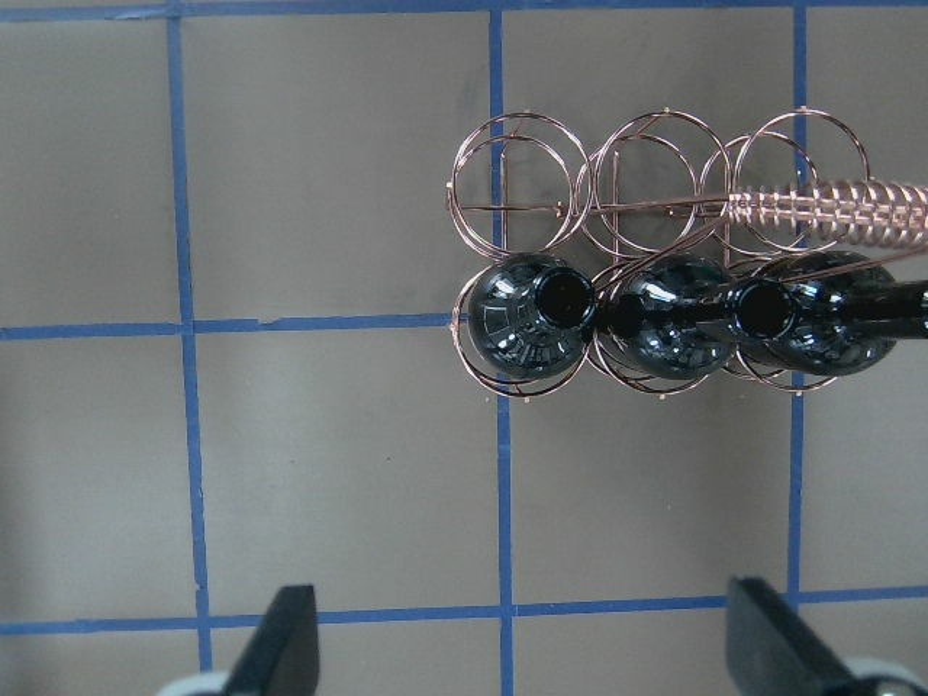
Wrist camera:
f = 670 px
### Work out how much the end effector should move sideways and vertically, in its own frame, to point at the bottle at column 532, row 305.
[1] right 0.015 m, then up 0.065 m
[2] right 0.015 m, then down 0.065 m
[1] right 0.015 m, then up 0.065 m

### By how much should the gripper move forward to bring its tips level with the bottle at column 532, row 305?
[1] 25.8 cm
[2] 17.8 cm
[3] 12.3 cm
[3] 12.3 cm

